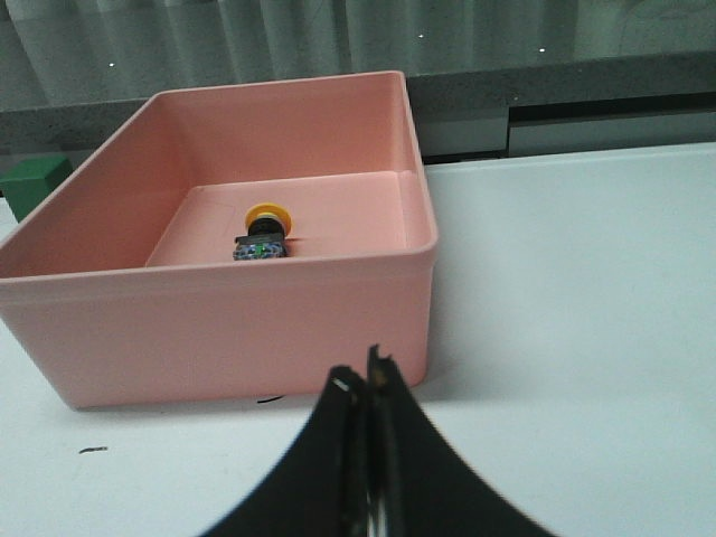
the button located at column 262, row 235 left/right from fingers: 7.6 centimetres to the left
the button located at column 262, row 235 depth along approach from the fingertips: 30.2 centimetres
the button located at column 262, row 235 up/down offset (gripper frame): 6.3 centimetres down
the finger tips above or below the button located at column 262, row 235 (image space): below
